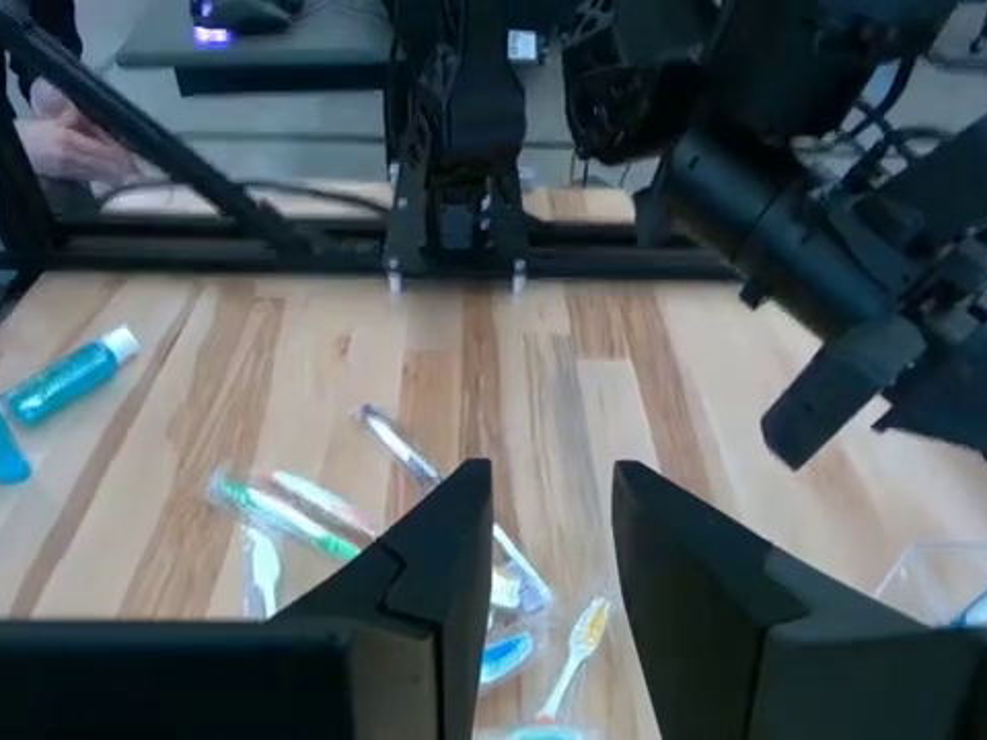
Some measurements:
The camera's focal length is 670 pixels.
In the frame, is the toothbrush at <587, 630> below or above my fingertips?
The toothbrush at <587, 630> appears below the fingertips in the frame.
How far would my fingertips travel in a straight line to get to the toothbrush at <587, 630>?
About 0.271 meters straight-line.
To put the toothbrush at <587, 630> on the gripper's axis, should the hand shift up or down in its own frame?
Go down.
